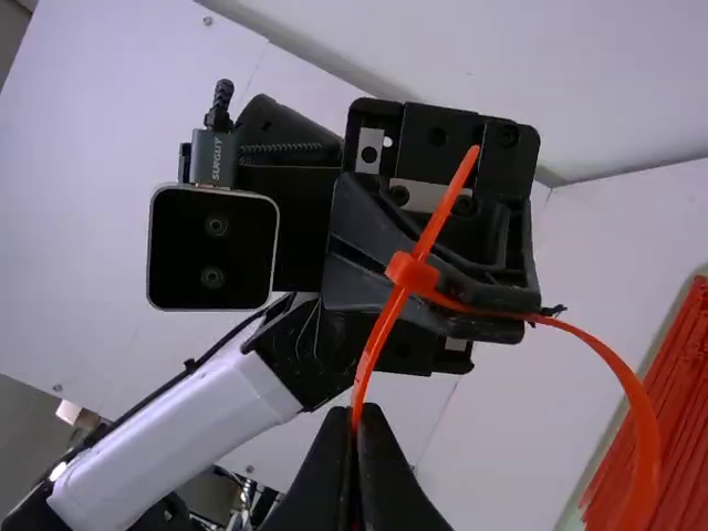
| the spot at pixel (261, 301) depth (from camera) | 6.1 inches |
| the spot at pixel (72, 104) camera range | 30.1 inches |
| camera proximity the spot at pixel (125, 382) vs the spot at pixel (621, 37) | The spot at pixel (621, 37) |
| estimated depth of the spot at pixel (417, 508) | 2.2 inches |
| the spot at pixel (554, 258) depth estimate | 28.5 inches |
